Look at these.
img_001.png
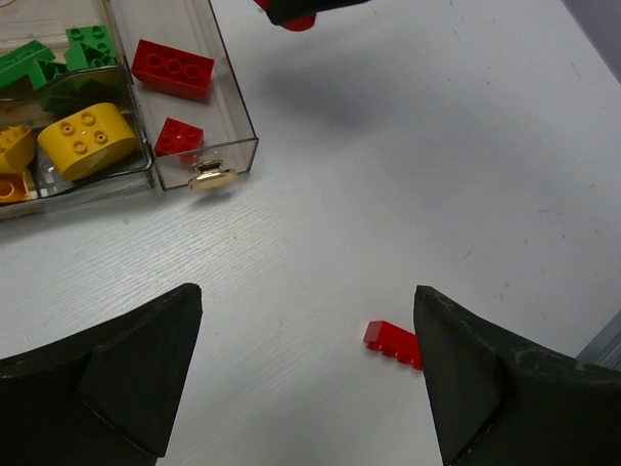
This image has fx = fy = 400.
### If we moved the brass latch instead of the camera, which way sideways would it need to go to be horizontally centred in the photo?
right

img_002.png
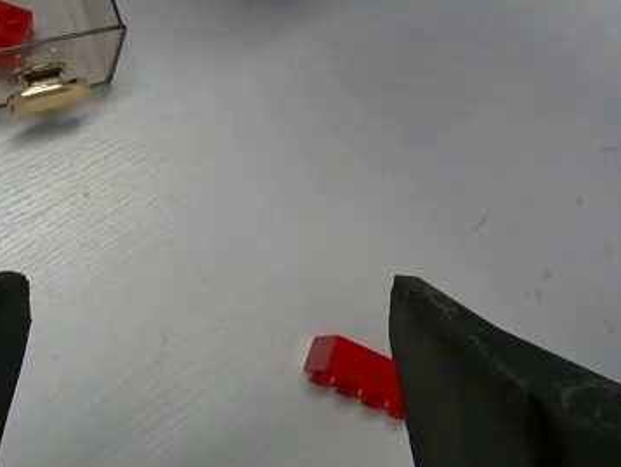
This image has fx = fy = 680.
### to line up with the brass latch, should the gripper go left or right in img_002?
left

